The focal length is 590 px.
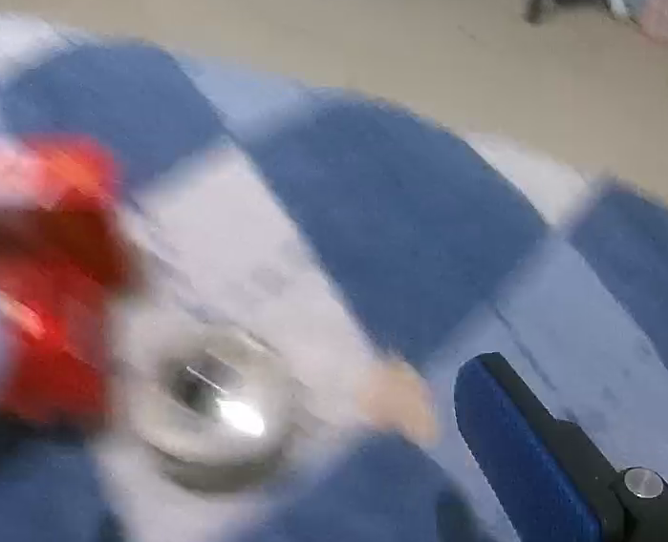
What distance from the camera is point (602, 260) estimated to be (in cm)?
23.3

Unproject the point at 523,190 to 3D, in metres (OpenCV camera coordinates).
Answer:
(0.083, -0.032, 0.250)

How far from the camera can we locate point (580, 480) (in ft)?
0.263

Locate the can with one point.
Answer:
(216, 416)

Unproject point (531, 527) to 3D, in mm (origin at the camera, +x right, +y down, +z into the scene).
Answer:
(34, 42, 88)

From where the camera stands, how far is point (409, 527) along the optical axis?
0.169 m

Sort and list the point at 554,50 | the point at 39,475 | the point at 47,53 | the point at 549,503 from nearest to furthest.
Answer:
the point at 549,503, the point at 39,475, the point at 47,53, the point at 554,50

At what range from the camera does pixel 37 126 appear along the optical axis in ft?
0.806

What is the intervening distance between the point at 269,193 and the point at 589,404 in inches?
5.85

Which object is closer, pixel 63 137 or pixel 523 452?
pixel 523 452

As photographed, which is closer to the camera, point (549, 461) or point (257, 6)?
point (549, 461)

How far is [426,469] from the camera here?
181 mm

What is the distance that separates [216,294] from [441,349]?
8.2 cm

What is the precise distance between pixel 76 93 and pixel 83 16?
39.80 inches

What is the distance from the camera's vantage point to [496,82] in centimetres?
114.2

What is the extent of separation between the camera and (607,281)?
0.227 meters

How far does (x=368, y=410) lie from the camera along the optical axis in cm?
19.0

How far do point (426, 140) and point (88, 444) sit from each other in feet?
0.615
